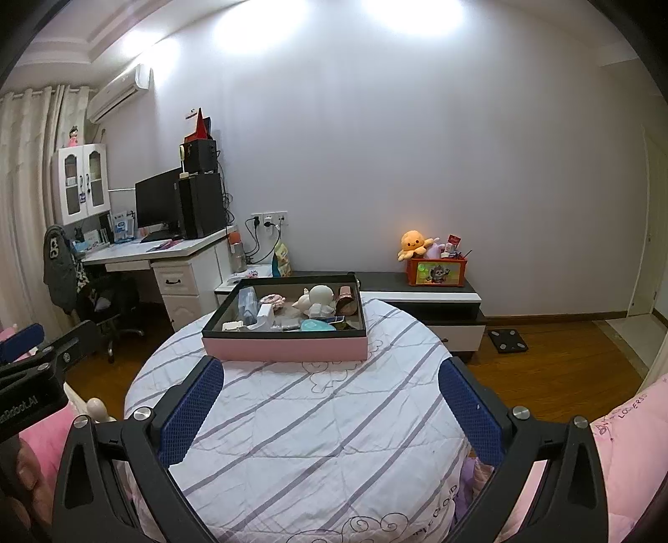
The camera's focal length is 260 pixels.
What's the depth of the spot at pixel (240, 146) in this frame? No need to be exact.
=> Around 140 centimetres.
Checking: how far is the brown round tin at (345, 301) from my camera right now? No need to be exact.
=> Around 52 centimetres.
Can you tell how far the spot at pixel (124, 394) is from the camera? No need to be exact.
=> Around 110 centimetres.
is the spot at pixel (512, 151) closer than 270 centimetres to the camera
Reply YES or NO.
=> YES.
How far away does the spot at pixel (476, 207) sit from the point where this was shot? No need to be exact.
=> Around 134 centimetres.
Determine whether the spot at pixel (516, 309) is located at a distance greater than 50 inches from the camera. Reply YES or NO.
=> YES.
